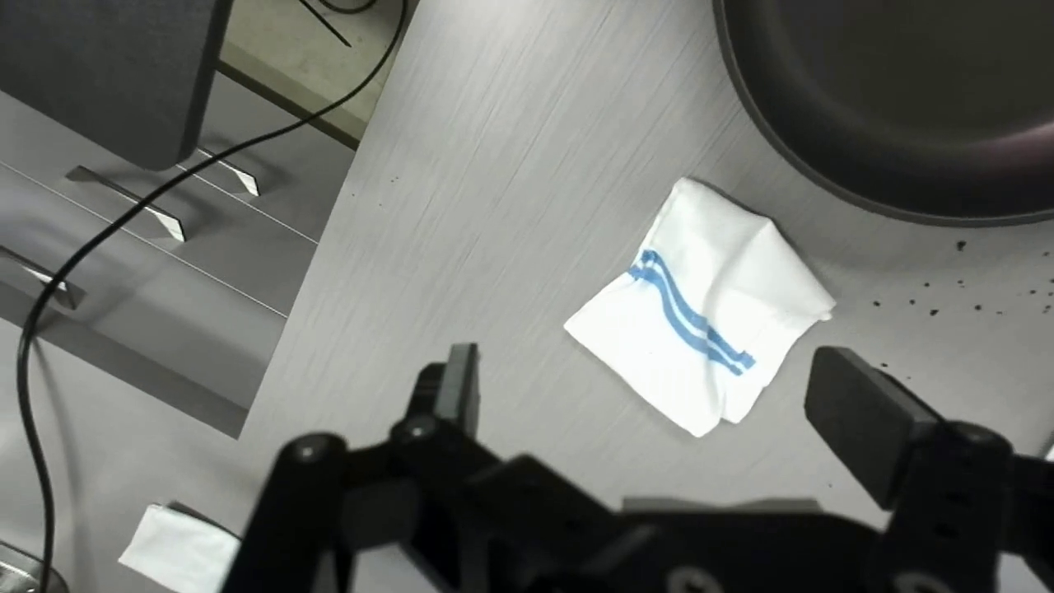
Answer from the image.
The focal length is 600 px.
The estimated width of the towel located at 693,324 is 17.5 centimetres.
